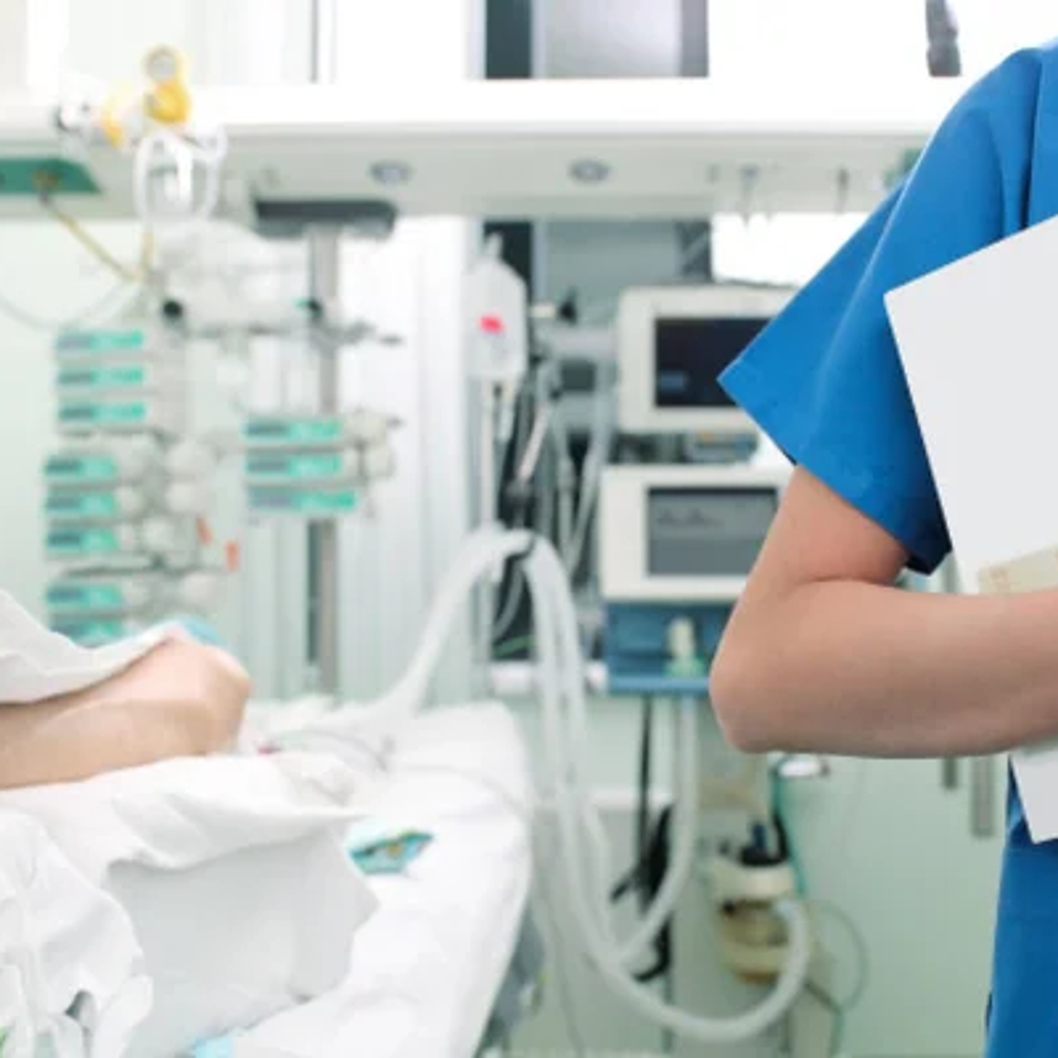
Input: Estimate the true distance between the spot at x=78, y=831 and the blue scrub sleeve seen at x=850, y=326.
Output: around 544 mm
Input: Can you tell how far the blue scrub sleeve is from the camera?
Output: around 1144 mm
Input: What's the spatial distance between the spot at x=1022, y=702 and the spot at x=895, y=501?
Output: around 138 mm
Input: Depth to the spot at x=1022, y=702, please.
Output: around 1046 mm
Input: Report the depth value at the spot at x=985, y=138.
Output: around 1140 mm
Input: Depth of the spot at x=895, y=501 from the viewer?
Output: around 1117 mm
